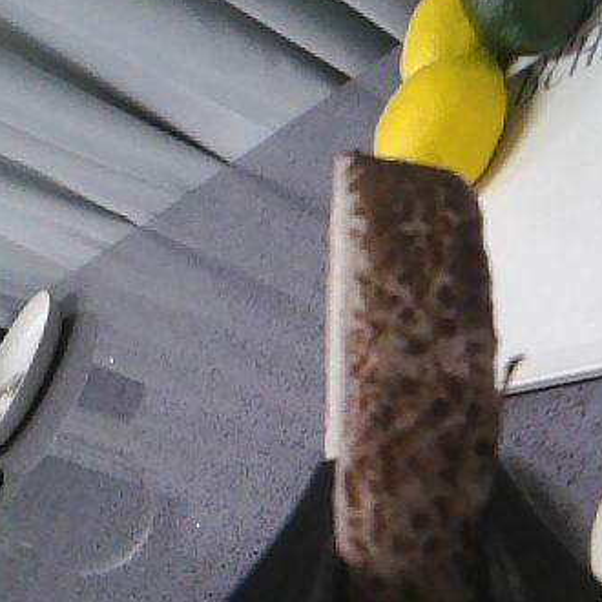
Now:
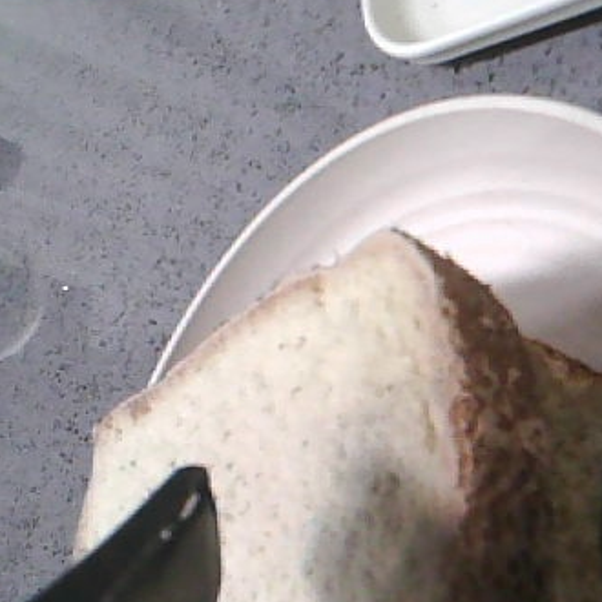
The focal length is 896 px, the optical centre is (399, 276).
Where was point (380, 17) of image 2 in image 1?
hidden
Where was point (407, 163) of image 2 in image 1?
hidden
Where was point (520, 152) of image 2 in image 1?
hidden
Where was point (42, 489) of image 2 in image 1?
out of view
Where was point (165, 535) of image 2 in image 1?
on the gripper
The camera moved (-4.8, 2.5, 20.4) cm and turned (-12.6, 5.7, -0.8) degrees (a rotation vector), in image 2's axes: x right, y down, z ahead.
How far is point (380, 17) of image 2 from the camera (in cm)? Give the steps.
Same point in image 1: hidden, so can't triangulate
Depth by eye ≈ 24.4 cm
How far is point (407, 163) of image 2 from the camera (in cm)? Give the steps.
Same point in image 1: hidden, so can't triangulate
Depth by eye ≈ 20.7 cm
